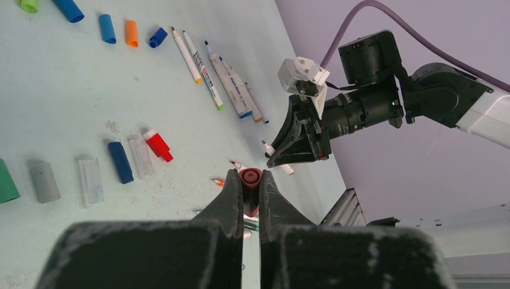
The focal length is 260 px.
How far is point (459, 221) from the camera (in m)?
0.392
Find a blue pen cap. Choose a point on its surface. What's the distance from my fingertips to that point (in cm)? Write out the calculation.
Where the fingertips would meet: at (252, 175), depth ≈ 14.9 cm
Blue pen cap: at (117, 153), depth ≈ 24.8 cm
Forward = object depth − fingertip depth = 24.8 − 14.9 = 9.9 cm
Right of the fingertips ≈ -13.2 cm
Down from the fingertips ≈ -1.0 cm
Distance = √(forward² + right² + down²) = √(9.9² + (-13.2)² + (-1.0)²) = 16.5 cm
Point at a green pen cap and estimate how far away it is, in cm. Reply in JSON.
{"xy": [9, 194], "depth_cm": 18.2}
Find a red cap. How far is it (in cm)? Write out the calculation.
Pixel: (156, 144)
Edges: (147, 132), (170, 161)
Apparent size = √((170 − 147)² + (161 − 132)²) = 37 px
True size ≈ 4.0 cm
Distance = focal length × true size ÷ apparent size = 260 × 4.0 ÷ 37 = 28.1 cm
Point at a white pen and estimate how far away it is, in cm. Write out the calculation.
Pixel: (184, 52)
Edges: (172, 26), (199, 82)
Apparent size = √((199 − 172)² + (82 − 26)²) = 62 px
True size ≈ 8.8 cm
Distance = focal length × true size ÷ apparent size = 260 × 8.8 ÷ 62 = 36.9 cm
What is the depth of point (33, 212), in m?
0.192
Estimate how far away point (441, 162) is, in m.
0.666
